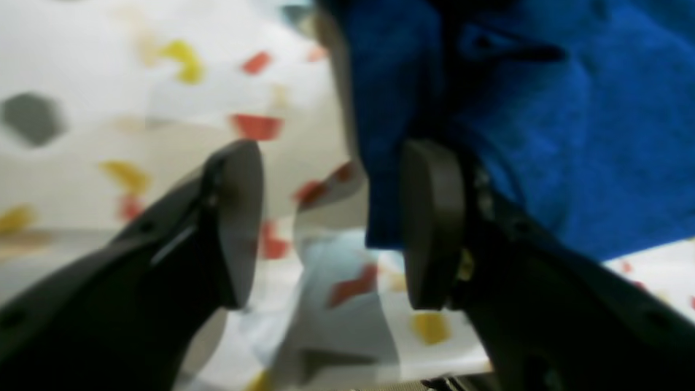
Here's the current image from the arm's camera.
Question: Between pixel column 133, row 274 and pixel column 631, row 11, which is nearer the lens?
Answer: Should be pixel column 133, row 274.

Question: Between pixel column 642, row 23 and pixel column 14, row 70, which is nearer the lens?
Answer: Should be pixel column 14, row 70.

Question: Any idea how far pixel column 234, row 385 is from pixel column 272, row 174 in cm?
Answer: Looks like 6.3 cm.

Question: Taking depth into account, what's the distance between pixel column 631, row 11 and pixel column 642, row 23 in cm?
Answer: I get 0.6 cm.

Question: does pixel column 272, row 174 exceed 30 cm in distance from the camera
Answer yes or no.
Answer: no

